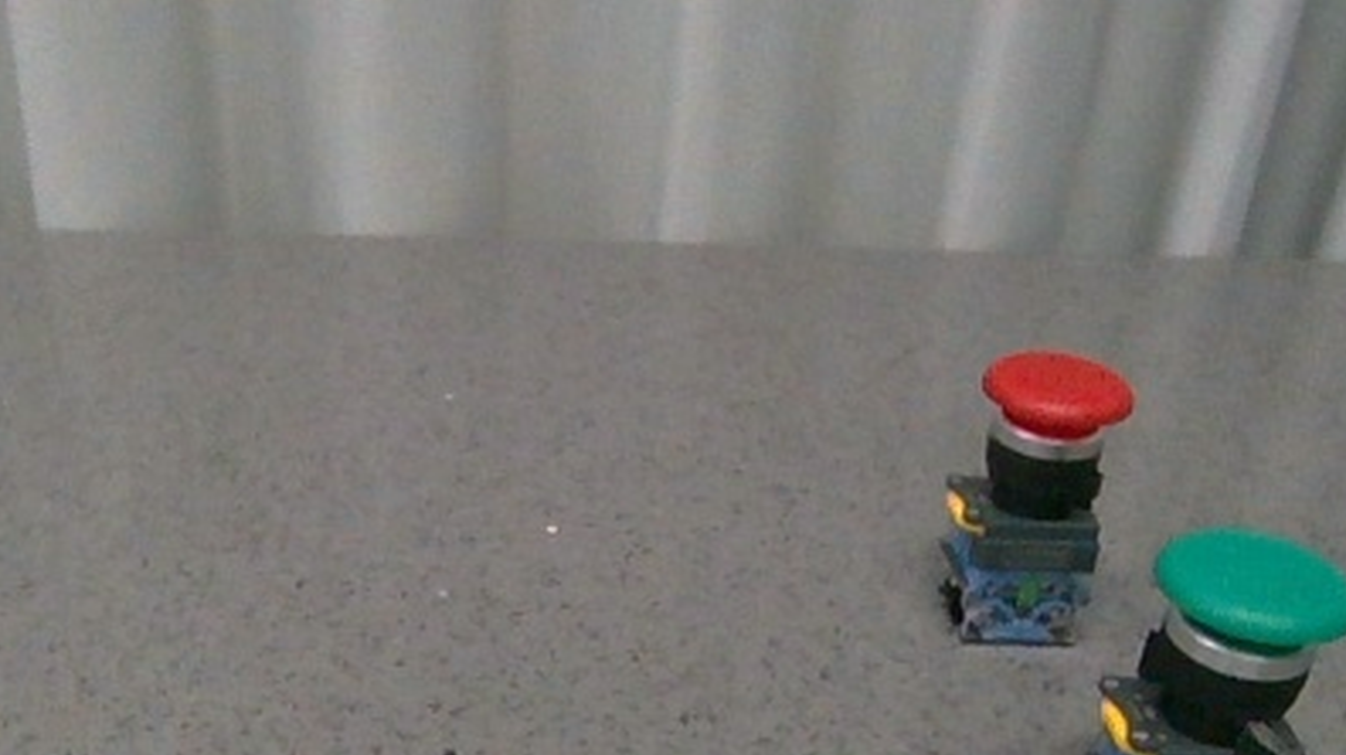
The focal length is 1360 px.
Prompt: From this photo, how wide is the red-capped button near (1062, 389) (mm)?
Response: 36mm

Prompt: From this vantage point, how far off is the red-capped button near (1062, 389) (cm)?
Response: 35.3cm

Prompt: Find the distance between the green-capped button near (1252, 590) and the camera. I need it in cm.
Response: 27.2cm

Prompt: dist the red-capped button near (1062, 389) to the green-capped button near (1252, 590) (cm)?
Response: 9.4cm

